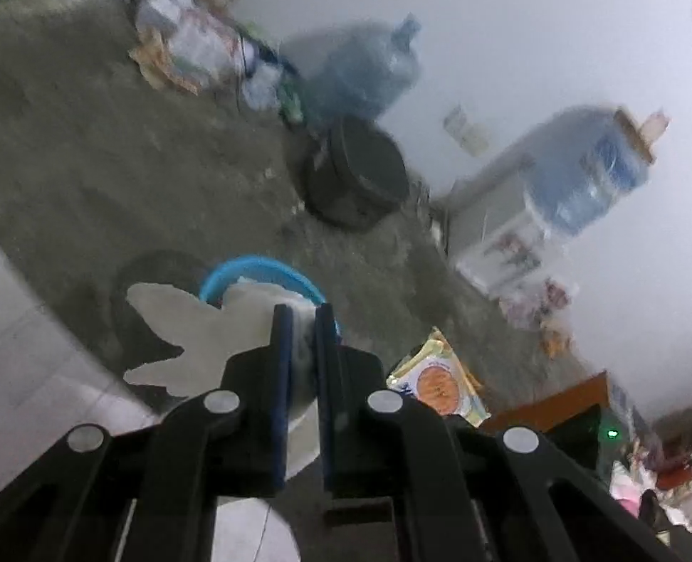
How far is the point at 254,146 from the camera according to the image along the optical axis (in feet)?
3.773

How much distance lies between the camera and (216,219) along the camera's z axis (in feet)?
3.130

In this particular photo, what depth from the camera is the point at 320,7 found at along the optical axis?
1278 mm

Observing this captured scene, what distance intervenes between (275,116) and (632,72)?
123.3cm

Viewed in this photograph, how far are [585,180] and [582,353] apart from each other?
119.0 centimetres

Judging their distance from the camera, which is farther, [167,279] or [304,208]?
[304,208]

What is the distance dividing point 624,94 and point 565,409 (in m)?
1.046

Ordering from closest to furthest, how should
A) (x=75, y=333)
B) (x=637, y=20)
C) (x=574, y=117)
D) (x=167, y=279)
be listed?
(x=75, y=333) < (x=167, y=279) < (x=637, y=20) < (x=574, y=117)

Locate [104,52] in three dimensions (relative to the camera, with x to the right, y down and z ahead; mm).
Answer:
(-645, -594, 921)

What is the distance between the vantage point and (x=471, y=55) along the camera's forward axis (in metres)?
1.272

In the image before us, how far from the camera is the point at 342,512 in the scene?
80.2cm

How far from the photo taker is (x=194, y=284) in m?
0.847

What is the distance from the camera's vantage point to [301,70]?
146.8 centimetres

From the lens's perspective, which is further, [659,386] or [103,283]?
[659,386]

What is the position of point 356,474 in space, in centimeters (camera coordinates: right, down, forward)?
(0.2, 3.3, 6.9)

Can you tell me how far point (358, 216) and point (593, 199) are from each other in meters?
0.782

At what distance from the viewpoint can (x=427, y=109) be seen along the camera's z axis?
144.9cm

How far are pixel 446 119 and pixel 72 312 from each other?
132.3cm

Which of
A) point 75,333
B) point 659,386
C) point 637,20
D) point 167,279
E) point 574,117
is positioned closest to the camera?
point 75,333

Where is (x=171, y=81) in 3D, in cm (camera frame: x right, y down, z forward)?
(-46.7, -53.0, 102.2)

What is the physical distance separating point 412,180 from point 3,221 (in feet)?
4.546

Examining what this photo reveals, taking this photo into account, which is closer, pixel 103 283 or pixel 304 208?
pixel 103 283

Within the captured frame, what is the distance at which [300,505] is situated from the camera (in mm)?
784
